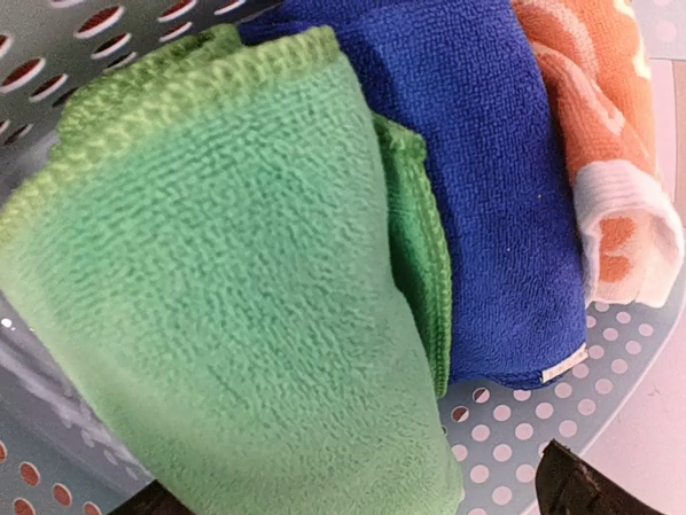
Question: Given that the towel at (x=195, y=251) won't move, must the blue cloth at (x=447, y=68) go left or right to reach it?
Answer: left

Question: On screen, must the towel at (x=195, y=251) move down or up to reach the blue cloth at (x=447, y=68)?
Answer: up

Question: Is it true that advancing the gripper 5 centimeters would make its fingertips overshoot the blue cloth at (x=447, y=68)? (yes/no)
Answer: yes

